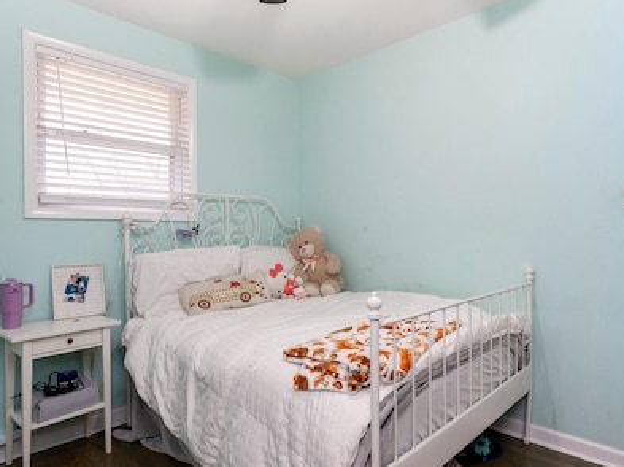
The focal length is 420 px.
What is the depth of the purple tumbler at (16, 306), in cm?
207.4
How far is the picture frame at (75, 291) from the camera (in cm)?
231.7
